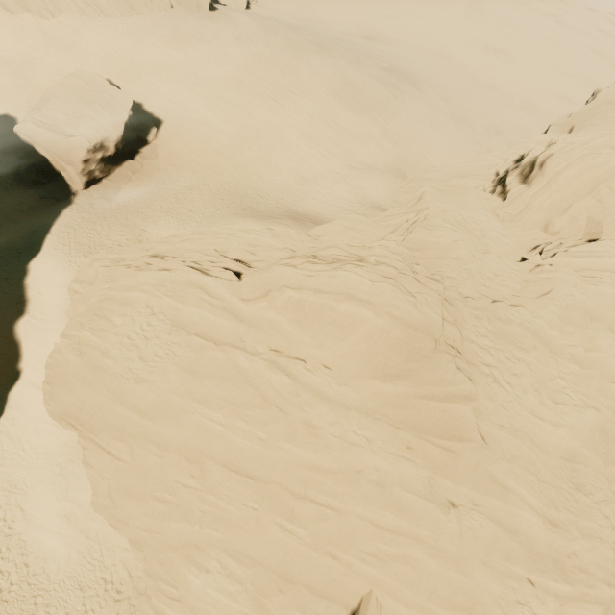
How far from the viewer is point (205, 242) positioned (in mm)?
20219

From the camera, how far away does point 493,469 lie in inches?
419

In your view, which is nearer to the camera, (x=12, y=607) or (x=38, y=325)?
(x=12, y=607)

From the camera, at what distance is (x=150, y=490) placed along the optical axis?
43.7 ft

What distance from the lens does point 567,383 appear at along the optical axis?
13.5 m

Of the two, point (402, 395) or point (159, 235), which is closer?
point (402, 395)

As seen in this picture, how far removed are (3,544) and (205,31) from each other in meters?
53.1

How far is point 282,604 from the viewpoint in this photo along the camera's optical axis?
1299 cm

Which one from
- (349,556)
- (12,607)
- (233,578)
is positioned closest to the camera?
(349,556)

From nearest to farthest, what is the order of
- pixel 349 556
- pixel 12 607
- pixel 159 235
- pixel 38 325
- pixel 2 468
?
pixel 349 556, pixel 12 607, pixel 2 468, pixel 38 325, pixel 159 235

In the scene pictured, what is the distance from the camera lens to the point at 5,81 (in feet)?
105

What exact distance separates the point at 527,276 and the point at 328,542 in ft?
53.4

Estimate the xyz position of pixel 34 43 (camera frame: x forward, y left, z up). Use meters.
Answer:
(34.03, 30.26, 29.19)

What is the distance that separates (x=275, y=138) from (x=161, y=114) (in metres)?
12.3

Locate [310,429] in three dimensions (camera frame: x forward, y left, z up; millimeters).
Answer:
(12398, -136, -4901)

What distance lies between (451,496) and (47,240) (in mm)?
32935

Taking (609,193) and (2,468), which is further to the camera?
(2,468)

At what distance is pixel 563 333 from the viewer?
46.8ft

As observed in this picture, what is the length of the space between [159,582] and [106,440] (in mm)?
9364

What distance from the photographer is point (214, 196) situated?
102 feet

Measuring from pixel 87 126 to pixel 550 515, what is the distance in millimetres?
39554

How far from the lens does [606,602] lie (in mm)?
10203

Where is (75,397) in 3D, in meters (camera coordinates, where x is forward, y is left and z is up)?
(13.02, 9.82, -3.80)
